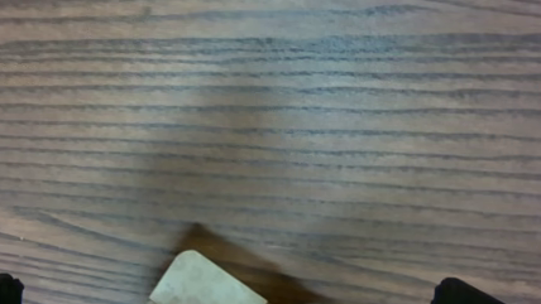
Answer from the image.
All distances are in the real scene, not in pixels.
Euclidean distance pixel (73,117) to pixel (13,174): 0.04 m
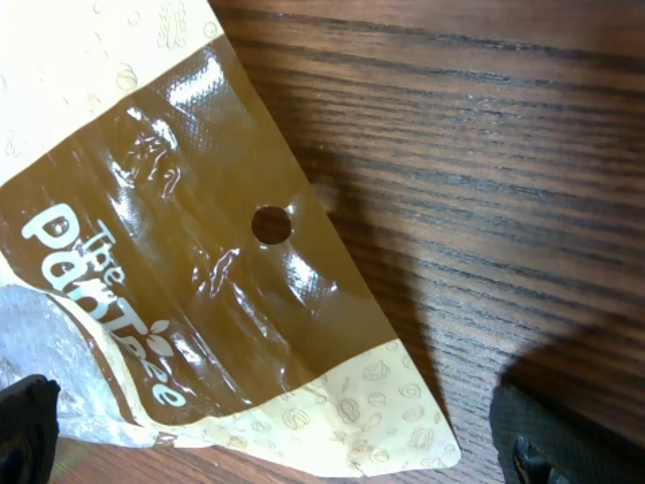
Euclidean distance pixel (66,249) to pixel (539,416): 0.11 m
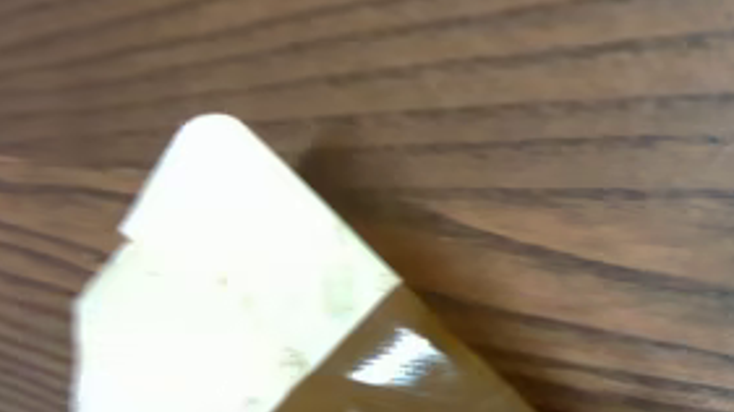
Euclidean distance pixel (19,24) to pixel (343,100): 0.11 m
